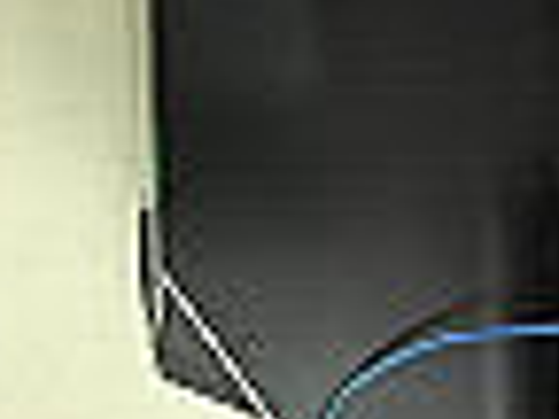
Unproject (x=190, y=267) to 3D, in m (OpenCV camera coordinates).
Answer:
(-0.046, 0.032, 0.393)

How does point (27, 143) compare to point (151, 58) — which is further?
point (27, 143)

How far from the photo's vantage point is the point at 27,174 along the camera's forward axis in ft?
2.289

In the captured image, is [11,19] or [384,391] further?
[11,19]

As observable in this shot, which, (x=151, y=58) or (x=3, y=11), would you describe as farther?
(x=3, y=11)

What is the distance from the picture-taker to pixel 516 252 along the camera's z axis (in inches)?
15.22

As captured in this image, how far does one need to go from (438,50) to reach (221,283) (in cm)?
18.0

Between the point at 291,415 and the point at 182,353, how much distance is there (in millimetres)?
69

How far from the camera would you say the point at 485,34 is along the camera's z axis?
40.6 cm

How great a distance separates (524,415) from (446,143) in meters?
0.161

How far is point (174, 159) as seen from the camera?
398 millimetres

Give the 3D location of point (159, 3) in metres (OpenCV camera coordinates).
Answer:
(-0.060, -0.107, 0.403)

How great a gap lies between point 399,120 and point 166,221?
139 mm

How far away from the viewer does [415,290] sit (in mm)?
388

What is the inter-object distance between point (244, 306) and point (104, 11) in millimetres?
403

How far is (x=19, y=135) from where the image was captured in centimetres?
69.6

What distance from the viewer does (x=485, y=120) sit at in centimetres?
40.0

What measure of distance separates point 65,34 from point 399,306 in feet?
1.467

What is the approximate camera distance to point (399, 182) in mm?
396

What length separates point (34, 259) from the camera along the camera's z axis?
0.699 m

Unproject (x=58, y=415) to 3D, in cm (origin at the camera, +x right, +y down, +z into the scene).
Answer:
(-20.3, 19.5, 70.3)
